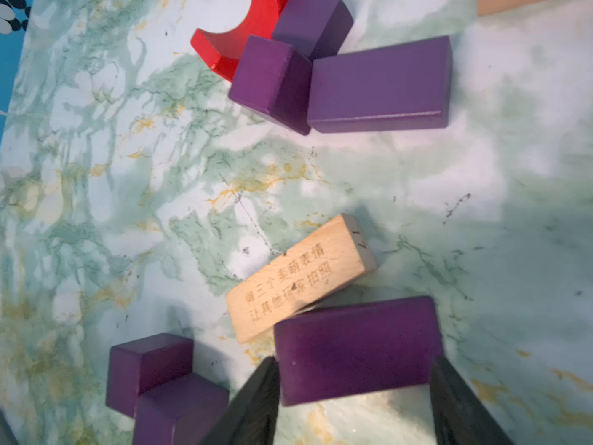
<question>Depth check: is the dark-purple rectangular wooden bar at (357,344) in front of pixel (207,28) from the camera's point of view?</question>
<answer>Yes</answer>
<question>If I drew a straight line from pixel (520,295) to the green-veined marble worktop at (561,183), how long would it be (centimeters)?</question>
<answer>Approx. 4.0cm</answer>
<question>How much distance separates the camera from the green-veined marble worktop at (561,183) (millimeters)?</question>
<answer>Approx. 84mm</answer>
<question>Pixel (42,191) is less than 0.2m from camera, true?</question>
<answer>No</answer>
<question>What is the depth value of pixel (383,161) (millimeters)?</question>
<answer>Approx. 123mm</answer>
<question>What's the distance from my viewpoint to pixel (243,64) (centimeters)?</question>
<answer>Approx. 13.6cm</answer>
